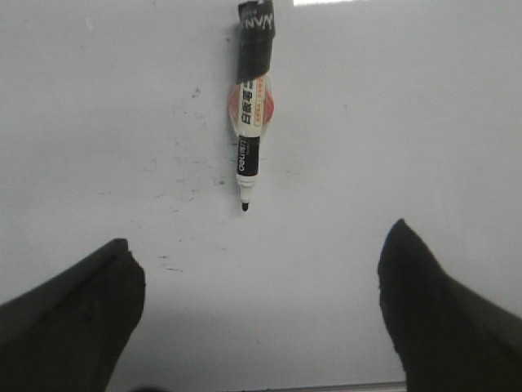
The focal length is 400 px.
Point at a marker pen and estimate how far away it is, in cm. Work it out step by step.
Position in the image: (250, 102)
Edges: (229, 105), (272, 106)
Size in the image = sqrt((272 - 229)^2 + (106 - 105)^2) = 43 px
Physical size: about 2.8 cm
Distance from the camera = focal length * physical size / size in the image = 400 * 2.8 / 43 = 26.0 cm
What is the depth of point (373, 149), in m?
0.283
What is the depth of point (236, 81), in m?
0.249
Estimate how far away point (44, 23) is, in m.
0.253
